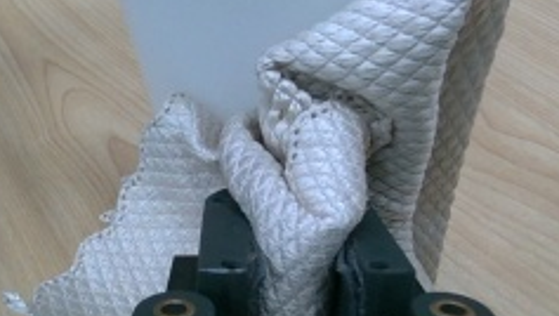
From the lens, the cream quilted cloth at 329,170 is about 83 mm away.
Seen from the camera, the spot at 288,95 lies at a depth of 90 mm.
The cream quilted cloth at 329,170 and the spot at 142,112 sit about 166 mm from each other.
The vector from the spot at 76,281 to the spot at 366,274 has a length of 68 mm.
